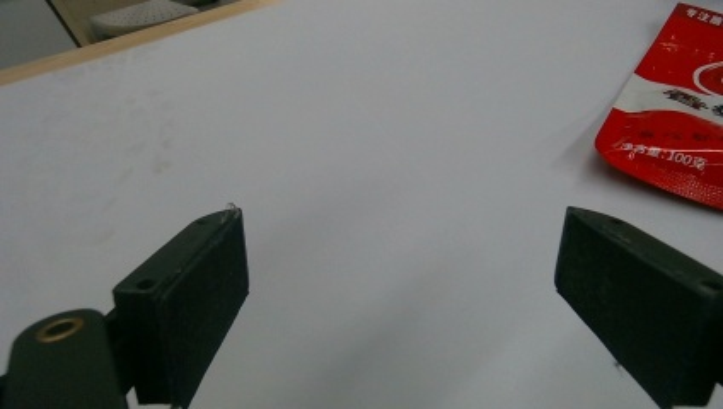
**Give me the range from the camera to point (157, 161). Answer in millimetres.**
237 mm

**Give me the range from the camera to point (282, 338). Answer in millimetres.**
159 mm

**Give me the range from the camera to point (246, 138). Answer in millimetres.**
247 mm

**Give me the range from the camera to point (614, 181). Answer in millimetres.**
206 mm

**Give me the range from the camera to point (437, 60). Answer in millimetres.**
299 mm

**Give me the range from the camera to point (657, 62). Answer in millimetres.**
278 mm

**Report the depth value at point (215, 133). Answer in millimetres.**
252 mm

**What's the length of the vector from point (437, 60) to point (282, 338)? Answer in millimetres.**
243 mm

